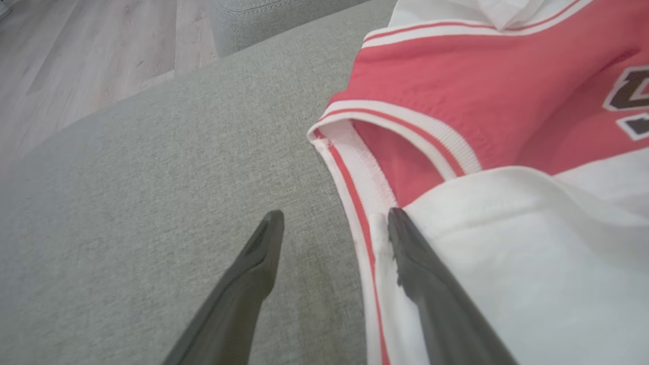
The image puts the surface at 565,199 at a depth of 7.9 cm.
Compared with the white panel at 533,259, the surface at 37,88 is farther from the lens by 108.2 cm.
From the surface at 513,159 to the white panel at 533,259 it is 3.5 cm.
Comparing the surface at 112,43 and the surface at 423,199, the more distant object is the surface at 112,43.
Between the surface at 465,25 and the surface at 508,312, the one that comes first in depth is the surface at 508,312.
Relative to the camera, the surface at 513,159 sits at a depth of 9.1 cm.
